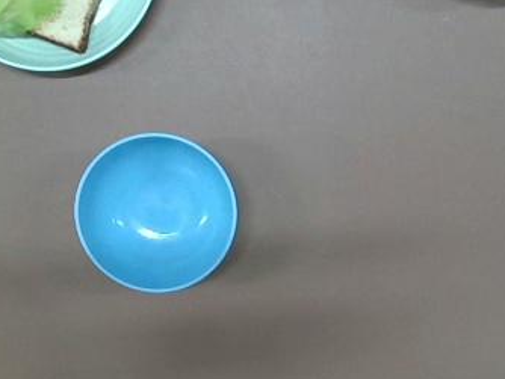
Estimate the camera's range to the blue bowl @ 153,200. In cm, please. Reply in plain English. From where the picture was taken, the blue bowl @ 153,200 is about 52.3 centimeters away.
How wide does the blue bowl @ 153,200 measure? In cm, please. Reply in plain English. The physical width of the blue bowl @ 153,200 comes out to 13.4 centimeters.
